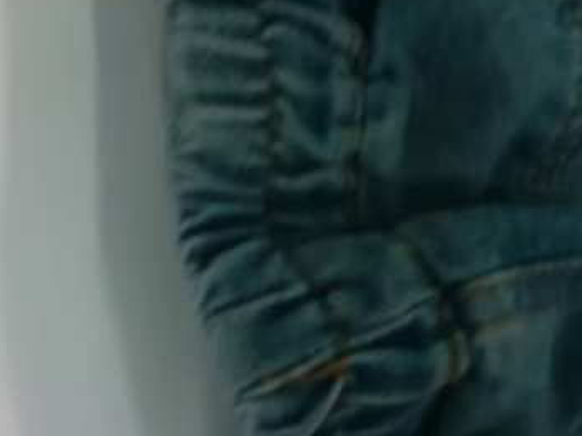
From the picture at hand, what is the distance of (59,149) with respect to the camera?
17.7cm

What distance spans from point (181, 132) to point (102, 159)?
0.050ft

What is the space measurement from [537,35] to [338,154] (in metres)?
0.05

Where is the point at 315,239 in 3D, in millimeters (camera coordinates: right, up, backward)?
(5, -4, -193)

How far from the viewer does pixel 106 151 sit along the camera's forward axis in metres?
0.18

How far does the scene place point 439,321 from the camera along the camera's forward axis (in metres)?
0.19

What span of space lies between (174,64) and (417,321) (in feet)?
0.21

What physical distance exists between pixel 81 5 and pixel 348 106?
0.177 feet

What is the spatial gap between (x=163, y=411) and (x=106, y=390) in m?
0.01

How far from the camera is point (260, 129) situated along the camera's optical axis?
19.0cm

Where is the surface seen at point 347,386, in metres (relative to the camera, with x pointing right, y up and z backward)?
(0.010, -0.031, -0.183)

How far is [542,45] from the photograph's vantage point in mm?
215

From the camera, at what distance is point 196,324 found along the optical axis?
0.19m

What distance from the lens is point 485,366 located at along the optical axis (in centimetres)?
19.8

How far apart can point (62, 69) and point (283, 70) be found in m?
0.04

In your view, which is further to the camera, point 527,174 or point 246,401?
point 527,174

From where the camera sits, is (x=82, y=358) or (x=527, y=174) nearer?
(x=82, y=358)

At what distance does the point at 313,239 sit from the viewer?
193 mm

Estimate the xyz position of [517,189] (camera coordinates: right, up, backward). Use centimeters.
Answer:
(4.9, 0.6, -22.3)

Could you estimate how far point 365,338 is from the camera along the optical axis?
18.5 cm
